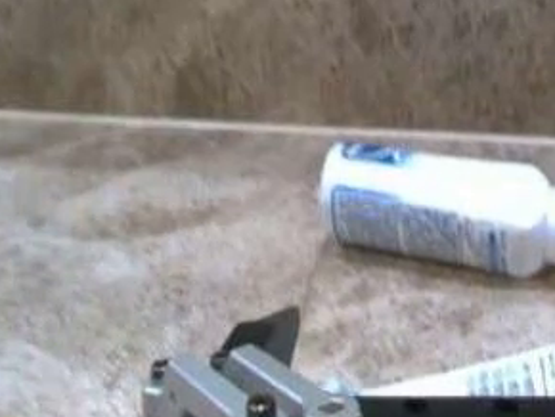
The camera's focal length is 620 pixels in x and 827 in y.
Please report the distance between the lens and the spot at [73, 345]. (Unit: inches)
Somewhere near 12.6 in.
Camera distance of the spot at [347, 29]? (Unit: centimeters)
Close to 37.9 cm.
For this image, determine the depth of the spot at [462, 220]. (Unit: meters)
About 0.280 m from the camera.
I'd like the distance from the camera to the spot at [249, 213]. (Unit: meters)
The spot at [249, 213] sits about 0.367 m away.
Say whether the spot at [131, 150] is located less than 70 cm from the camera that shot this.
Yes.
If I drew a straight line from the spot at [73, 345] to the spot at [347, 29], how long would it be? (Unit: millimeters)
I get 195 mm.
